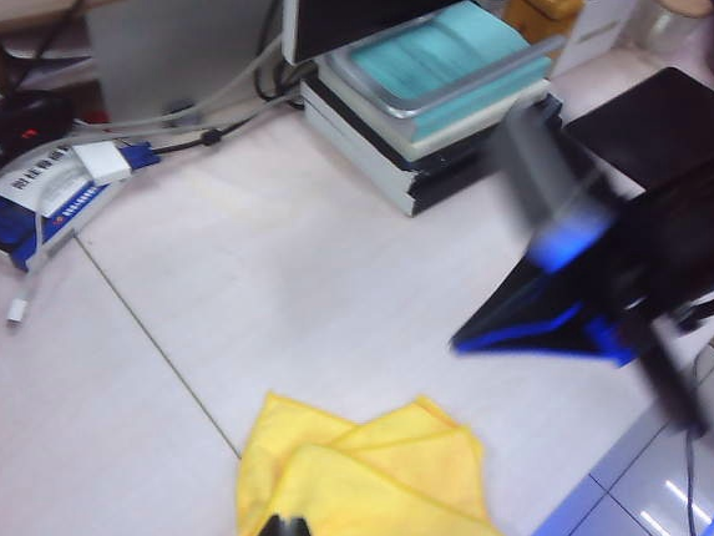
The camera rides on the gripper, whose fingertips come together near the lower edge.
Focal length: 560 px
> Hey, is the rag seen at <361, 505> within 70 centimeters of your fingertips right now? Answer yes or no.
yes
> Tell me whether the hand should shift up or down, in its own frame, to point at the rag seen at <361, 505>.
down
